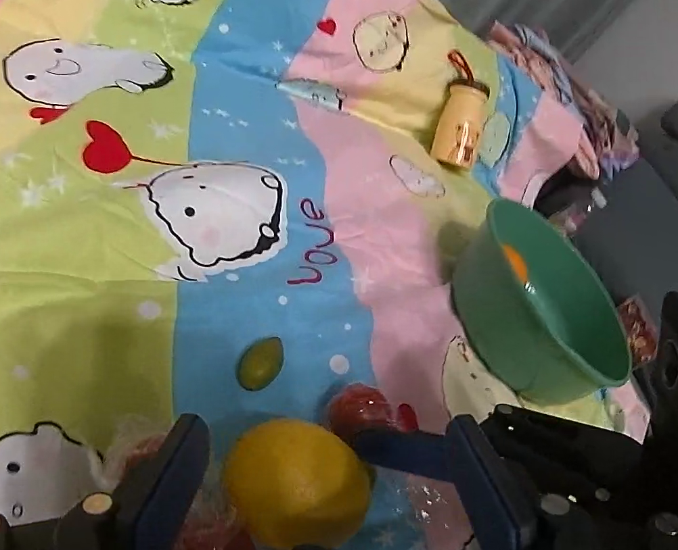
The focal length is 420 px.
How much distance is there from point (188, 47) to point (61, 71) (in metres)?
0.185

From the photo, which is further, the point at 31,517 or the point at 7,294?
the point at 7,294

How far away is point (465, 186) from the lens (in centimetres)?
58.7

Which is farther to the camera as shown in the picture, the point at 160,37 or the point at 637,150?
the point at 637,150

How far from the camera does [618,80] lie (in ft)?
3.645

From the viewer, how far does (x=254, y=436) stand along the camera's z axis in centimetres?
14.4

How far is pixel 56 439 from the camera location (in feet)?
0.412

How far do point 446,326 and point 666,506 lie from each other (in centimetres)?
22.3

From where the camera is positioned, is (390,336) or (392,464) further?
(390,336)

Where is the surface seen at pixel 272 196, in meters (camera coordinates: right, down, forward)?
(-0.047, -0.057, 0.291)

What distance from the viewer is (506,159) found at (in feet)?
2.462

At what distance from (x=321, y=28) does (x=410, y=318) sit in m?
0.398

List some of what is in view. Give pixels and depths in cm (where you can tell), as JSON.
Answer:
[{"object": "striped cartoon cloth", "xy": [76, 252], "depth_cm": 17.9}, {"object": "green bowl", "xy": [543, 319]}]

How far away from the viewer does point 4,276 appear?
0.480ft

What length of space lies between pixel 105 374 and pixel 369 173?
32.1cm

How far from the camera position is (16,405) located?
0.403 feet

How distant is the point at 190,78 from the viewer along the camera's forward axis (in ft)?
1.181

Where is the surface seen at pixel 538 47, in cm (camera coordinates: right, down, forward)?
(42.3, -49.8, 72.0)
